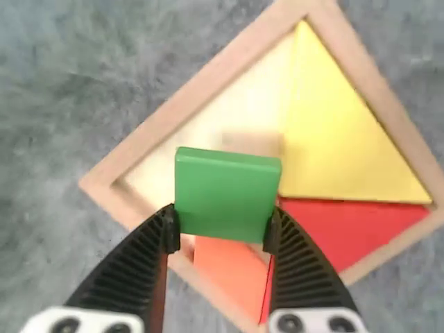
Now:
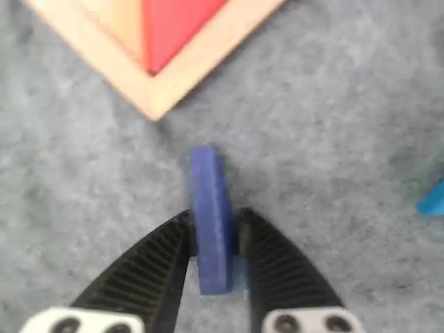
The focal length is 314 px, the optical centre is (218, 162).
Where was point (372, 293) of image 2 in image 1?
out of view
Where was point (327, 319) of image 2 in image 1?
on the gripper
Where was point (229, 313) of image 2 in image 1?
out of view
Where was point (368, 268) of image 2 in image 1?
out of view
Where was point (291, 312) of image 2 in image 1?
on the gripper
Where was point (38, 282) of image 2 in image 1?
out of view
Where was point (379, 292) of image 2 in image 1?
out of view
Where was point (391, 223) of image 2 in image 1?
out of view
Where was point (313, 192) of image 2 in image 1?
out of view
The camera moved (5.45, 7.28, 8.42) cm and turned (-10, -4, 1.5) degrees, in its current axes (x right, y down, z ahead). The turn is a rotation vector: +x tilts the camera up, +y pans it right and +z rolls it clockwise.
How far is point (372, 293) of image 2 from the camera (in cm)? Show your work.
In image 1: out of view, so can't triangulate
Depth ≈ 13.1 cm
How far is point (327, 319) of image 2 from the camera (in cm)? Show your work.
In image 1: it moves with the camera, so can't triangulate
Depth ≈ 7.3 cm
